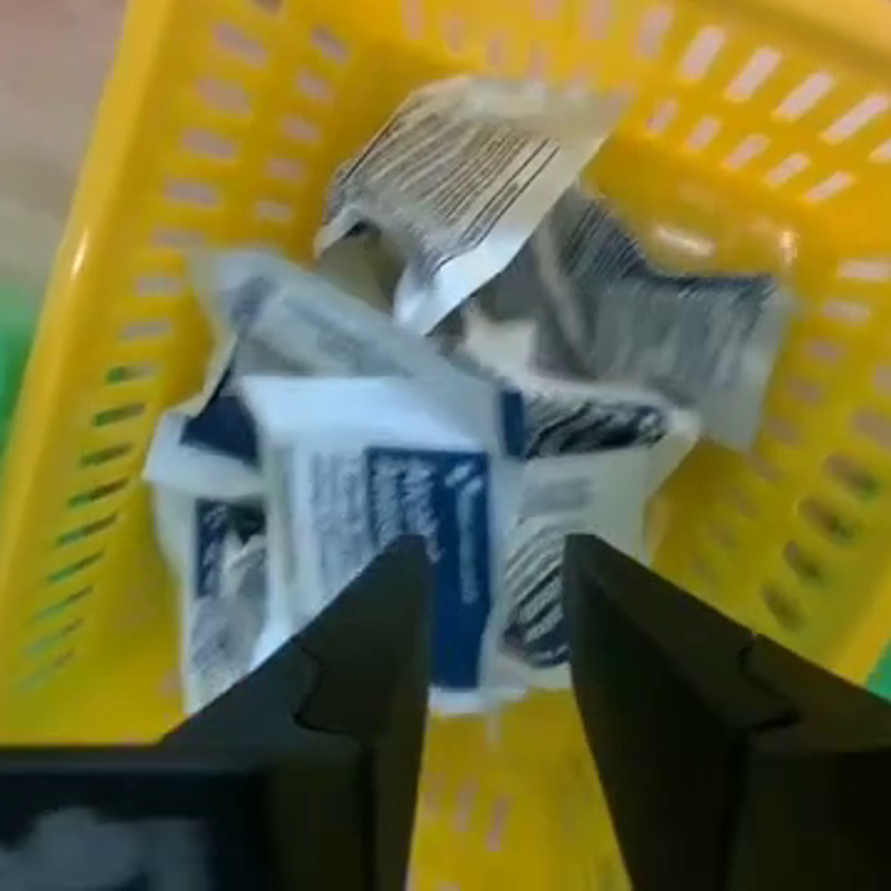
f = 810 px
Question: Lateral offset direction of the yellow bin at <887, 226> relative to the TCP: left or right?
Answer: right

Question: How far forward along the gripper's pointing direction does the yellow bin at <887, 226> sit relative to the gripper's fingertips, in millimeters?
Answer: 29

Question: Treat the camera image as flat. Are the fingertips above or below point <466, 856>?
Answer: above

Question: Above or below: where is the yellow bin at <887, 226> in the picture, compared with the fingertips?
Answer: above

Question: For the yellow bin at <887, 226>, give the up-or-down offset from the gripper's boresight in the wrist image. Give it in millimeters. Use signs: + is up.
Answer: 44

